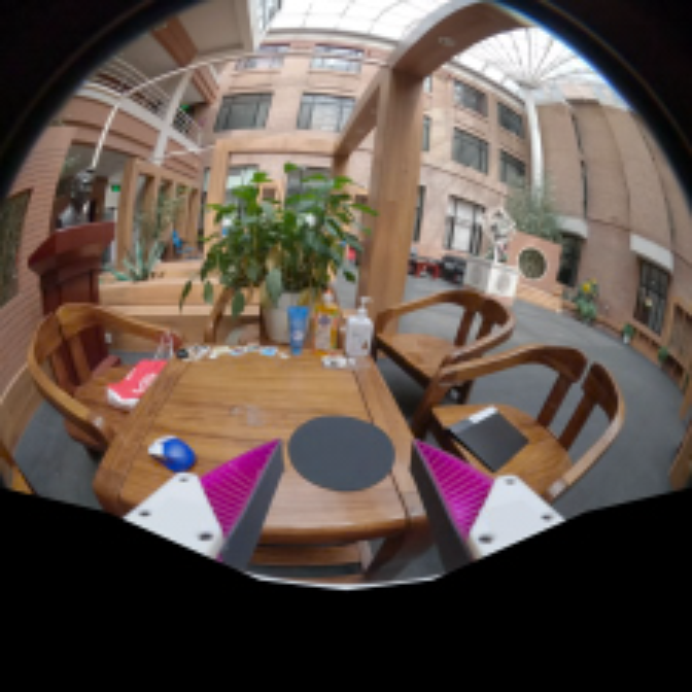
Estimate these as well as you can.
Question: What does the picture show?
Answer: It shows a gripper's view of a wooden table with a blue mouse, a dark round pad, bottles and a plant in a glass-roofed courtyard.

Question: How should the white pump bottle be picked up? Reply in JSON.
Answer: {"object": "white pump bottle", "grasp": "around the body, below the pump", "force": "gentle but firm", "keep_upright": true, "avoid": "pressing the pump head"}

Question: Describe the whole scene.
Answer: A wooden table with wooden chairs around it stands in a bright indoor courtyard with brick walls and a glass roof. On the table are a blue mouse, a dark round pad and several bottles, with a leafy potted plant behind them. Two gripper fingers with magenta ribbed insides reach in from the bottom of the view.

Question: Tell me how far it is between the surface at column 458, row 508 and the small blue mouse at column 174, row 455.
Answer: Somewhere around 0.481m.

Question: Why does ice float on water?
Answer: Ice floats because it is less dense than liquid water.

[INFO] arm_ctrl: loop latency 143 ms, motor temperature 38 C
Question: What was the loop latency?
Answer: The loop latency was 143 ms.

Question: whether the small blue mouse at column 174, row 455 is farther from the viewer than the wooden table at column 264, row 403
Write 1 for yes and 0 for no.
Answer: 0

